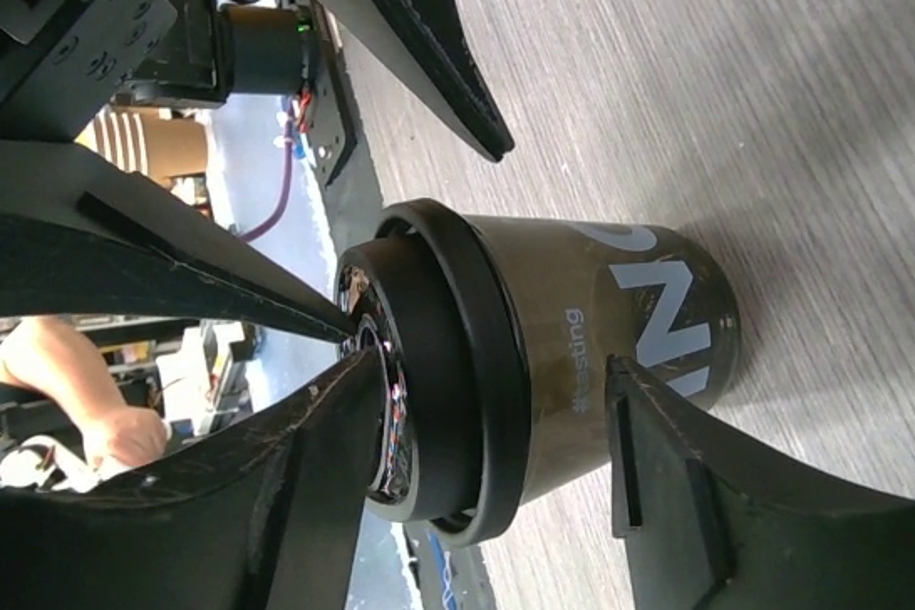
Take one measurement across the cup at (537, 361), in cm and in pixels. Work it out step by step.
True span ≈ 6.8 cm
Endpoints: (537, 220), (537, 496)
Apparent span = 496 - 220 = 276 px
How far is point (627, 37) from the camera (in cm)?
22.8
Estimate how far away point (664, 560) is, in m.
0.096
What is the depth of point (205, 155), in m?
0.879
